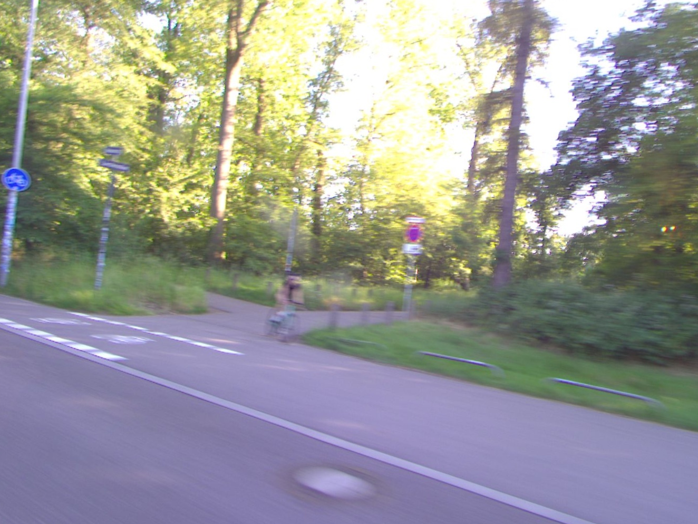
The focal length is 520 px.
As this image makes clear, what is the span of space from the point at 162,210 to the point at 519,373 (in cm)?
1921

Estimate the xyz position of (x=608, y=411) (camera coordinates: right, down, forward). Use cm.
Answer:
(425, 236, 803)

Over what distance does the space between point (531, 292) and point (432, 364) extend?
624cm

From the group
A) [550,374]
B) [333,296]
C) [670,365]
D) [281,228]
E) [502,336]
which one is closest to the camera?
[550,374]

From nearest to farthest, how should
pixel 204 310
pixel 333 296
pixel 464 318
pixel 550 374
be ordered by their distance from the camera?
1. pixel 550 374
2. pixel 204 310
3. pixel 464 318
4. pixel 333 296

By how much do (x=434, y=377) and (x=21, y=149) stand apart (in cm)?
1317

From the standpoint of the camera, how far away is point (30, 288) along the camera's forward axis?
48.7ft

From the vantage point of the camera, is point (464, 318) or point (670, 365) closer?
point (670, 365)

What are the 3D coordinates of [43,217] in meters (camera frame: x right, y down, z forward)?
(-8.79, -1.21, 16.19)

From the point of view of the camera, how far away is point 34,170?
57.4 ft

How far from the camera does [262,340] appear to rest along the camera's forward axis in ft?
40.3

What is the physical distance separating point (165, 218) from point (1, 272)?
8891mm

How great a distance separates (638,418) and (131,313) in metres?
11.9

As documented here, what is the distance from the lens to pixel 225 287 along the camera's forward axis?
20956 millimetres

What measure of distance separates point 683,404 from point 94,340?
10.8 metres

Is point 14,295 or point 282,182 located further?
point 282,182

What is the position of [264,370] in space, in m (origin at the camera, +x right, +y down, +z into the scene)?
(-1.33, 1.68, 8.48)

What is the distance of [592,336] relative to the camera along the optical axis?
494 inches

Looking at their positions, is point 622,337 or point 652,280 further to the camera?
point 652,280

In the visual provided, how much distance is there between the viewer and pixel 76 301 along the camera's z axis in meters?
13.4

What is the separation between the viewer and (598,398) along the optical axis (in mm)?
8981

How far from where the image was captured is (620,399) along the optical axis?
894 cm

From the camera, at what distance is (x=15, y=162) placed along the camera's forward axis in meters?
17.0
